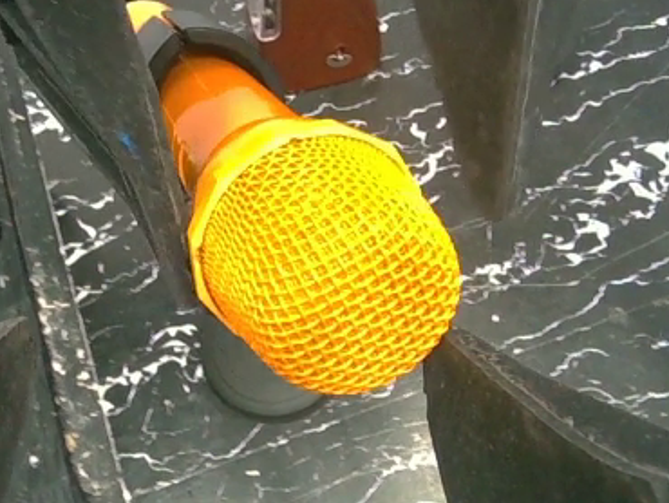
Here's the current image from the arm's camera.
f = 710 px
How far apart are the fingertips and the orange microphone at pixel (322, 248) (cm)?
4.0
